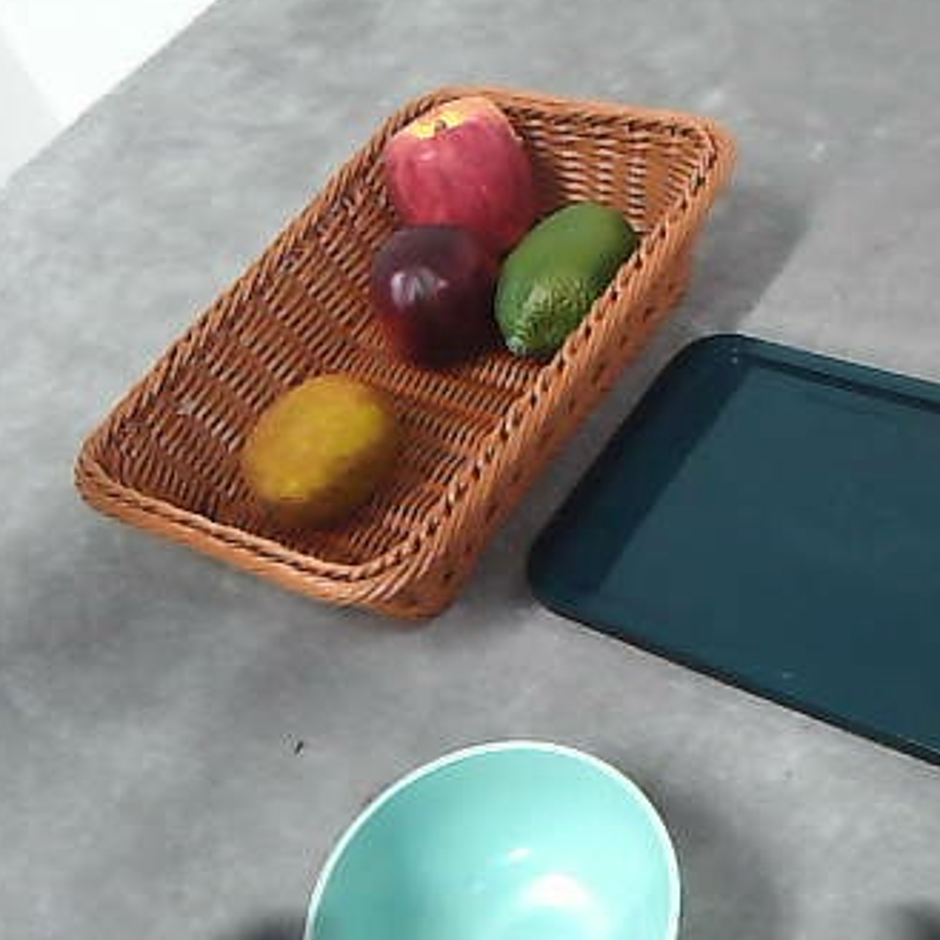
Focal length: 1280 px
Question: Please check if the golden oval fruit's width goes beyond 50 mm.
Answer: Yep

Question: Please check if the green fruit located at (564, 272)'s width goes beyond 20 mm.
Answer: Yep

Question: Please estimate the real-world length of the green fruit located at (564, 272), taking its longest visible dimension. Answer in a sentence.
Answer: It's 77 mm long.

Question: Need the farther of the brown wicker basket and the flat dark rectangular tray from the camera. Tell me briefly.
Answer: The brown wicker basket.

